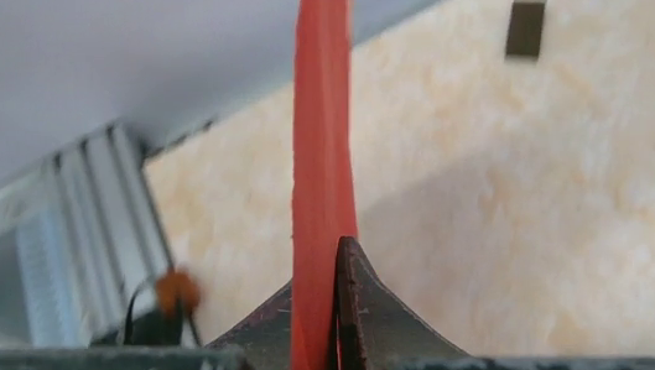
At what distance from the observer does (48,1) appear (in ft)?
1.427

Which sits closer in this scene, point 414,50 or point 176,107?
point 414,50

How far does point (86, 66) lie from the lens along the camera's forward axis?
1.618 feet

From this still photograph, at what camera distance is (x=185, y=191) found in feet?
1.639

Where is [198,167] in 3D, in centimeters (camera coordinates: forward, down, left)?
(50.7, -1.6, 12.0)

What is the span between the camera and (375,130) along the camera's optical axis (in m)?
0.478

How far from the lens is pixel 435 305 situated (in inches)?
15.62

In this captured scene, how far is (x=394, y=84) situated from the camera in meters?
0.496

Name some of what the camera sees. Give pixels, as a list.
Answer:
- loose red sheet-music page [323,97]

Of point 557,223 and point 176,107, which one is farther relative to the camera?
point 176,107

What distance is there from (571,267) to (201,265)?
295mm

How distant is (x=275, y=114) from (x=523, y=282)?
0.270 meters

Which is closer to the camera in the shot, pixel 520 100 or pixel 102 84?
pixel 520 100

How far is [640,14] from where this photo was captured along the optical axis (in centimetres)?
46.5

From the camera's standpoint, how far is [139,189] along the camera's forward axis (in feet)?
1.679

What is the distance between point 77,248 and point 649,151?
19.48 inches

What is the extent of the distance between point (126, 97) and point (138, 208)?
0.118 meters

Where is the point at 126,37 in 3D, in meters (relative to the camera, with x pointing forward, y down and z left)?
(0.488, -0.133, 0.180)
